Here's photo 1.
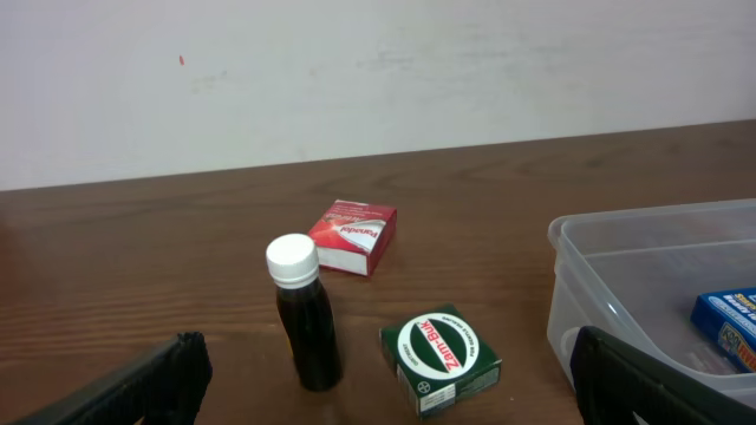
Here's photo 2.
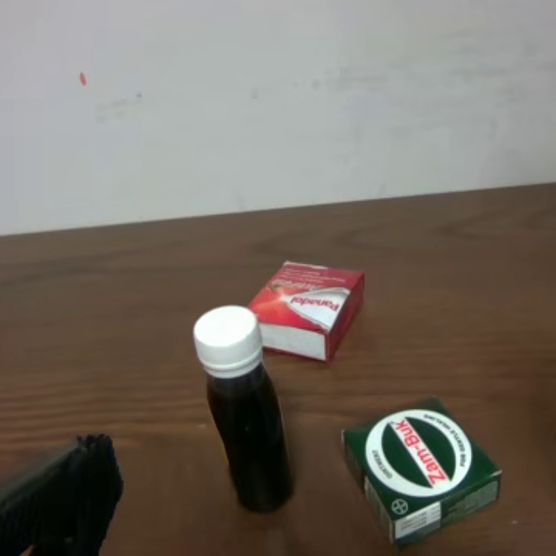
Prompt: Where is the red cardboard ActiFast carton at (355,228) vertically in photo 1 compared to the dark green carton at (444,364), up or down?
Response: Up

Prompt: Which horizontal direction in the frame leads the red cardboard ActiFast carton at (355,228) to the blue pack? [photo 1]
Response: Right

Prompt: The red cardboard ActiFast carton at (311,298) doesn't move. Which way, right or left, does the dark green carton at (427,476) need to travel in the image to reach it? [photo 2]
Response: Left

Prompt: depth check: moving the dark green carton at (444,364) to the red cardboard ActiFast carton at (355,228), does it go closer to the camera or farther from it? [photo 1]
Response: Farther

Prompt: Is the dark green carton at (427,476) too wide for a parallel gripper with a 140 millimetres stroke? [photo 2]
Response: No

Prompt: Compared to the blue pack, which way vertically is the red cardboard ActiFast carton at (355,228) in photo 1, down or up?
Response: Up

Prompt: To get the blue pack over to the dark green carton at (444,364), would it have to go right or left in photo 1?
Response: Left

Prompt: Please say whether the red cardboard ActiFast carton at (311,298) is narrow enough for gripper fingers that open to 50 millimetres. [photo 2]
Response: No

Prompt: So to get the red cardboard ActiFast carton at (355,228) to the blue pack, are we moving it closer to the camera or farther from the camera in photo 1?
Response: Closer

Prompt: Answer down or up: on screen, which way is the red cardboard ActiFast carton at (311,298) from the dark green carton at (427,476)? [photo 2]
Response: Up

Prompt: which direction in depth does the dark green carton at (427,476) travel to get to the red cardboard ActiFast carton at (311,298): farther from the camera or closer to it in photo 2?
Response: Farther

